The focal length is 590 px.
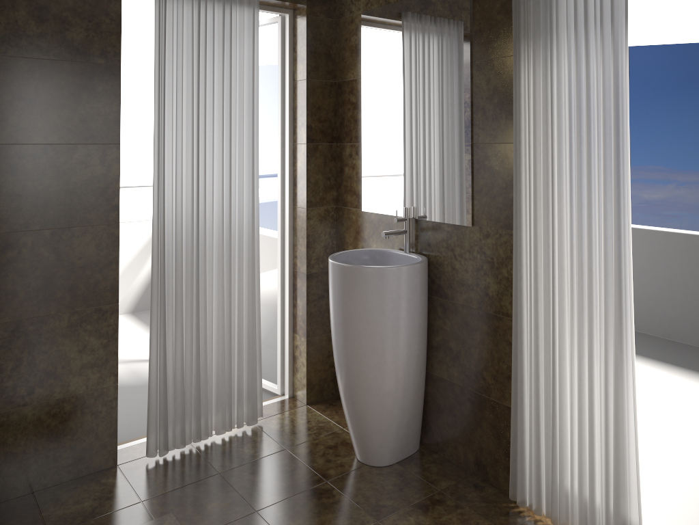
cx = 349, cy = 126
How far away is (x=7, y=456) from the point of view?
2367 millimetres

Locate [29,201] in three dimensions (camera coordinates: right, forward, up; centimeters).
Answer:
(-132, 244, -31)

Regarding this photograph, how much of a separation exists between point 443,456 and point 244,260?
4.29 ft

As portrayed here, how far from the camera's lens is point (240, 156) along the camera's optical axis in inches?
117

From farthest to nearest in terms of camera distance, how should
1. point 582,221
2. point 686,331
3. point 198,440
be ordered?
point 686,331, point 198,440, point 582,221

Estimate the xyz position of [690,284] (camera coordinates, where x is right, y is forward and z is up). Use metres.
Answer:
(2.47, 4.27, -1.14)

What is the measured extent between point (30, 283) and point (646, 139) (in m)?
15.4

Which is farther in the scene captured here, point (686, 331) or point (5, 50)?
point (686, 331)

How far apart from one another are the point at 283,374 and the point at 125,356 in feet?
4.43

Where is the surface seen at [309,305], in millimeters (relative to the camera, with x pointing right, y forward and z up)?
(-220, 3255, -984)

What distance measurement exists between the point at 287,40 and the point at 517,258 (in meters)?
1.79

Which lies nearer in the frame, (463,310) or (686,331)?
(463,310)

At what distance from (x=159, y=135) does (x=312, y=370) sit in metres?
1.56

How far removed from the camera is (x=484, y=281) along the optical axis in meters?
2.52

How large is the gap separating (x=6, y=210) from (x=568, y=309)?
224 centimetres

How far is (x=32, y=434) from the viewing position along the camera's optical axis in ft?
7.95

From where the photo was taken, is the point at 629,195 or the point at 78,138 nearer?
the point at 629,195

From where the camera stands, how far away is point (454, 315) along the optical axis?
2.65 metres

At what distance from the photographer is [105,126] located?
2.63 meters

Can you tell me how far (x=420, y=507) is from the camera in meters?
2.31

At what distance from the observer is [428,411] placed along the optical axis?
2.77 meters

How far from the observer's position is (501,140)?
2456mm

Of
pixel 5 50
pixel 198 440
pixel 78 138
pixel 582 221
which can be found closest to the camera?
pixel 582 221
